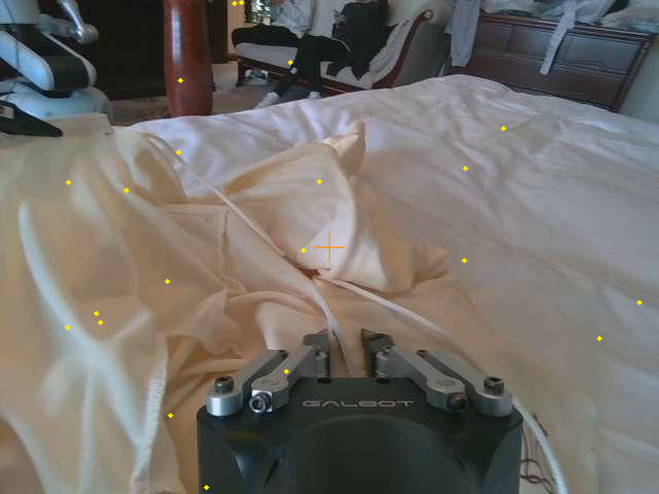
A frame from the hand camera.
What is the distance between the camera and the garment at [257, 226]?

1.0 feet

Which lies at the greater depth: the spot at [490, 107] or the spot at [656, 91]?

the spot at [656, 91]

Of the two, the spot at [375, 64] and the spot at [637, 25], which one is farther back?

the spot at [375, 64]

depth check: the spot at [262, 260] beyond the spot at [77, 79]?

no

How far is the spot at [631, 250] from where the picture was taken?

1.6 feet

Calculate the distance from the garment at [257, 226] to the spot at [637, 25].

9.6 feet

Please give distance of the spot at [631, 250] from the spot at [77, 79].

8.0 feet

